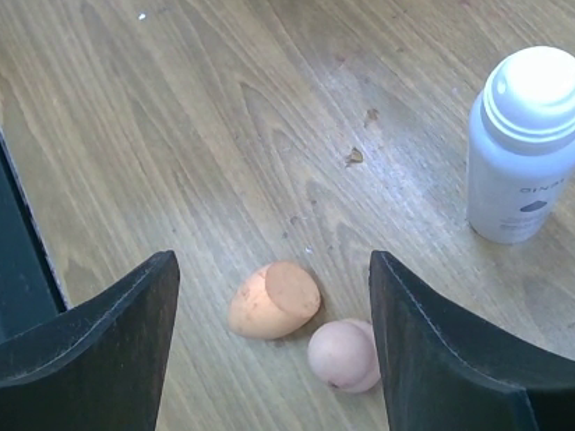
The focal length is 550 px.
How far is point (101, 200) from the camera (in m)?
0.390
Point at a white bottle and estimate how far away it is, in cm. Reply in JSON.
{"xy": [531, 116], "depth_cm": 17.1}
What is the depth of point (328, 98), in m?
0.361
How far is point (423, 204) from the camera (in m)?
0.323
